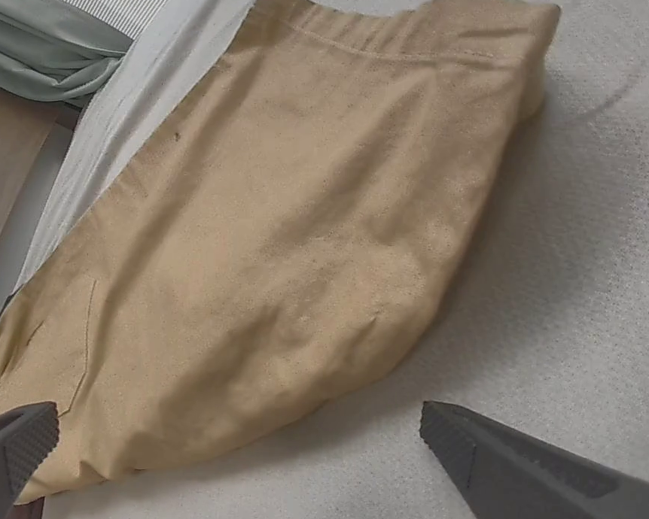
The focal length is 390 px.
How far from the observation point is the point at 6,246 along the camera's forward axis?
81.1 cm

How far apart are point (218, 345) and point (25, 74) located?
125.3 centimetres

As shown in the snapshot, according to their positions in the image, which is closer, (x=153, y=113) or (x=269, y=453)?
(x=269, y=453)

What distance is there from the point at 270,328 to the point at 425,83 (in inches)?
3.53

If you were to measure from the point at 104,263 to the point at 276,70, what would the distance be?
19.3cm

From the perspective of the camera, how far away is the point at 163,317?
179mm

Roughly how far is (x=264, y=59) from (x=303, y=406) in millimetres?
218

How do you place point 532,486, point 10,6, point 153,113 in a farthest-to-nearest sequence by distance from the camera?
point 10,6, point 153,113, point 532,486

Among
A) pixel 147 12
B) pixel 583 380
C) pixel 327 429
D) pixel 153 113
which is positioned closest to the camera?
pixel 583 380

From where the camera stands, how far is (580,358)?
85 mm

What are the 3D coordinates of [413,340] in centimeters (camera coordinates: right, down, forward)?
(2.5, 2.2, 10.8)

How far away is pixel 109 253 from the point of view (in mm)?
268

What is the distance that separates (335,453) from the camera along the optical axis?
11.9 cm

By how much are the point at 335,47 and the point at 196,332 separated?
0.16 m

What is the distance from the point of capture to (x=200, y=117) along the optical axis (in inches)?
10.00

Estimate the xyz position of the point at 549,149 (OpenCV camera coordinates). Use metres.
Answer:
(0.065, -0.029, 0.103)

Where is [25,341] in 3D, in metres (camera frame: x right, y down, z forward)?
(-0.288, 0.091, 0.311)

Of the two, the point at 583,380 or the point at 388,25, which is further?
the point at 388,25

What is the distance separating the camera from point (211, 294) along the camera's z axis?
0.15m

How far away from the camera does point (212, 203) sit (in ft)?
0.72

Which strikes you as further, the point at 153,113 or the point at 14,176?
the point at 14,176

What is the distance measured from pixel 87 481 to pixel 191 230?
0.16m

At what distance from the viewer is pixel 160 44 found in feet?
2.01
